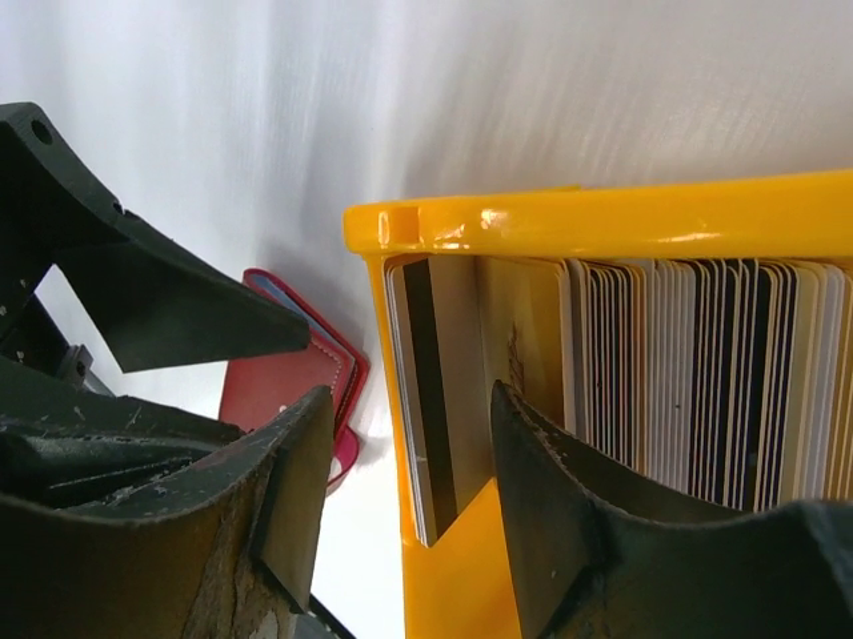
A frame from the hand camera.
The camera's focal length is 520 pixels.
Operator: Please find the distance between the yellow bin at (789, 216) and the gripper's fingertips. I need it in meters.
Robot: Approximately 0.102 m.
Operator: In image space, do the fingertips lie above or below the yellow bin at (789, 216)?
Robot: Below.
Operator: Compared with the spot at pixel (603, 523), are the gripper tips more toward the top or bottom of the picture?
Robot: Top.
